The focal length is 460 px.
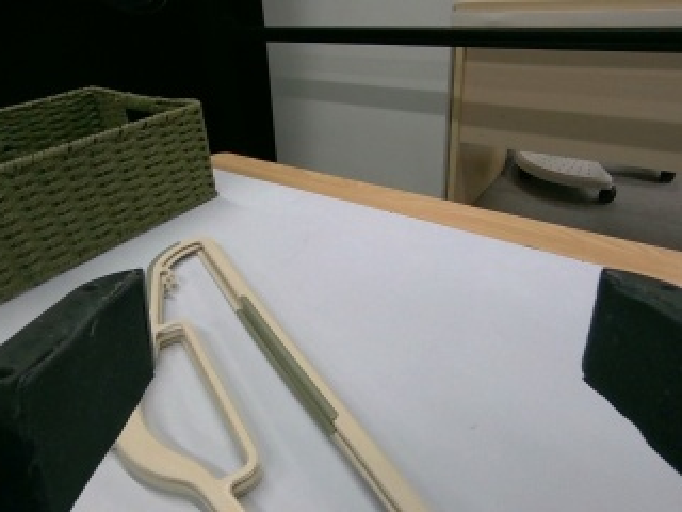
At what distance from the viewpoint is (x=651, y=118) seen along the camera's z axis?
122.5cm

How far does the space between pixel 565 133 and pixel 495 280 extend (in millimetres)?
1153

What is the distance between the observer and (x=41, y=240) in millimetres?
438

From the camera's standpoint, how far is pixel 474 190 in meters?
1.82

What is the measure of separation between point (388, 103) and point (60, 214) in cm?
132.3

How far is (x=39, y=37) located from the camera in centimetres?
103.5

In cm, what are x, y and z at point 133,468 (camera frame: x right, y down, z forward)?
(-12.5, 12.7, 27.2)

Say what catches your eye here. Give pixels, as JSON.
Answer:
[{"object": "hanger", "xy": [290, 370]}]

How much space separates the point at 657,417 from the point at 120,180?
511 millimetres

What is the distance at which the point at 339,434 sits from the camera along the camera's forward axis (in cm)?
28.2

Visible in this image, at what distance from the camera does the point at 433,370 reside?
0.33 meters

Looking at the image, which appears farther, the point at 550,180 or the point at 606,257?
the point at 550,180

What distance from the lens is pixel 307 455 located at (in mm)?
274

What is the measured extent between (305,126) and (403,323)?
1.57 meters

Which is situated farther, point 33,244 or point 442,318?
point 33,244

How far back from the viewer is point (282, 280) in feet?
1.41

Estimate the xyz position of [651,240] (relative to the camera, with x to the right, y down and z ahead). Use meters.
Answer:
(1.017, -0.053, 1.545)

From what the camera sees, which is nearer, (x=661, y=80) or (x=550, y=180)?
(x=661, y=80)
